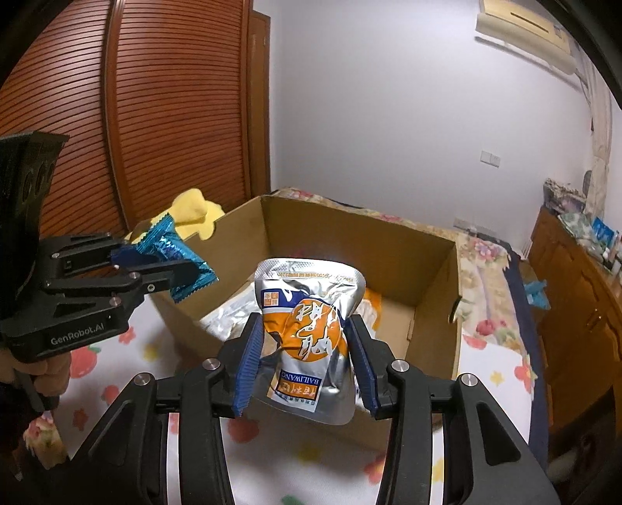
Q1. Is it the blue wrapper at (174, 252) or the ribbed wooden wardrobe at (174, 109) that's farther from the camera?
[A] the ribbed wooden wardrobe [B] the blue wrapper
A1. [A] the ribbed wooden wardrobe

